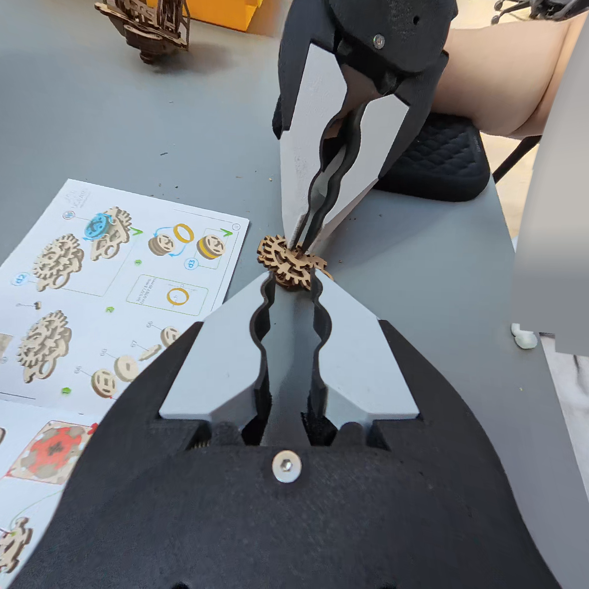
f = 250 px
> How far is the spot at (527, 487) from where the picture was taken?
Around 15.2 cm.
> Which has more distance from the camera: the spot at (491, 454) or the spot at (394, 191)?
The spot at (394, 191) lies farther out.
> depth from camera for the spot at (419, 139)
About 24.3 cm from the camera.
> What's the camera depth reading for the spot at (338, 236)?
Close to 20.8 cm.
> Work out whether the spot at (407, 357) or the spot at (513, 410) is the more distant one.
The farther one is the spot at (513, 410).
